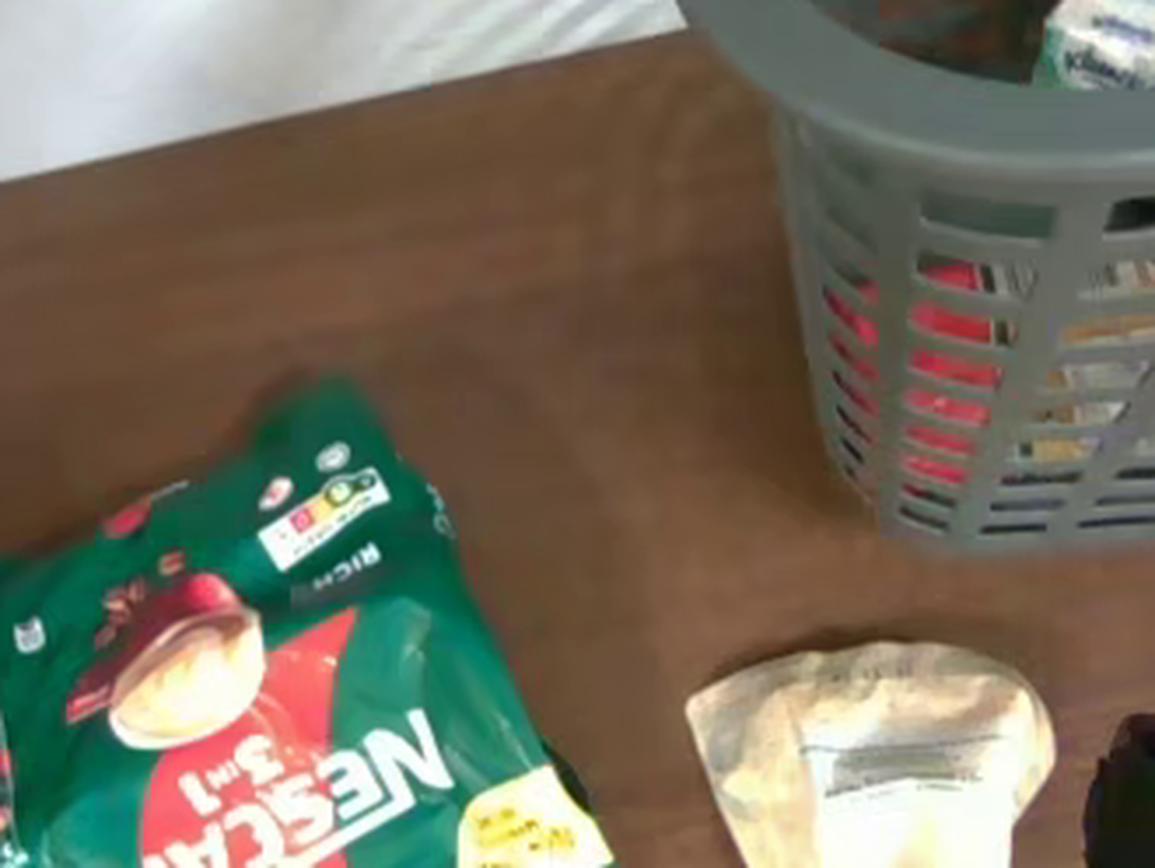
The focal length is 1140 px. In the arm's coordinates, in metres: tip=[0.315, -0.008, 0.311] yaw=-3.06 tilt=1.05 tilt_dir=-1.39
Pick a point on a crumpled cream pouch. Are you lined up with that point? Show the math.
Crumpled cream pouch: at (894, 803)
Going straight down, the gripper lands: below the image
Error right in the image ~ 0.060 m
Error up in the image ~ 0.059 m
Image right, in the arm's axes = (cos(yaw), sin(yaw)) = (cos(-3.06), sin(-3.06)) = (-0.997, -0.082)
Image up, in the arm's axes = (-sin(yaw), cos(yaw)) = (0.082, -0.997)
Move = error right * image right + error up * image up = 0.060 * (-0.997, -0.082) + 0.059 * (0.082, -0.997) = (-0.055, -0.064) m
New position = tip + move = (0.315, -0.008) + (-0.055, -0.064) = (0.260, -0.072) m
Length of the move = sqrt((-0.055)**2 + (-0.064)**2) = 0.084 m
Lined up (within 0.02 m)? 0.084 >= 0.02, so no
